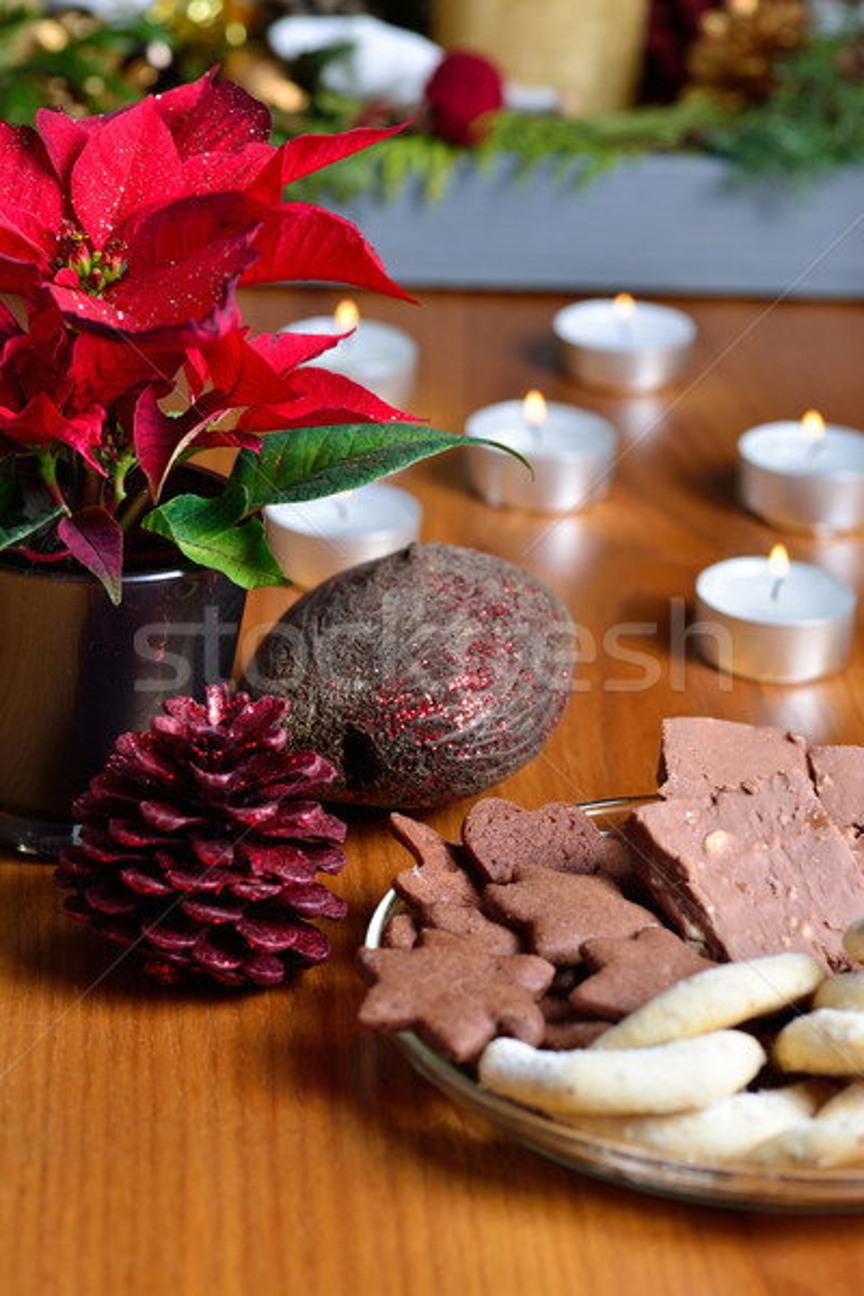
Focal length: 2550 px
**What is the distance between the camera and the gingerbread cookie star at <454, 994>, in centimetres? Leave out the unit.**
52.7

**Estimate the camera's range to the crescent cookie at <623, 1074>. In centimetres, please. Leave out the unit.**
49.9

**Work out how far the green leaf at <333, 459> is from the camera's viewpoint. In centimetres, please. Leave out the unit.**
59.8

